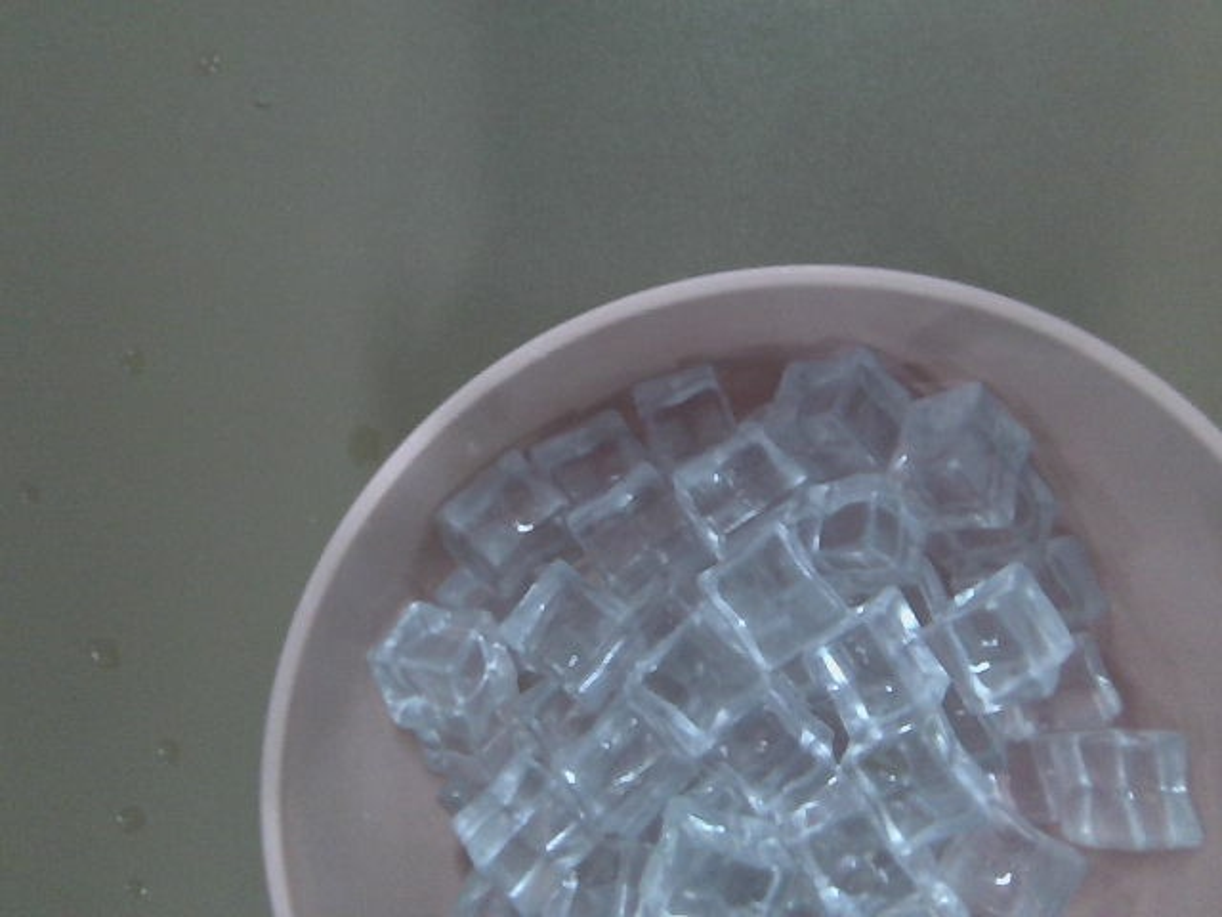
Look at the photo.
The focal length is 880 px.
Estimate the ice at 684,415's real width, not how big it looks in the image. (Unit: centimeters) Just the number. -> 1.9
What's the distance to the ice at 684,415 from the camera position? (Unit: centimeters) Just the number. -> 20.0
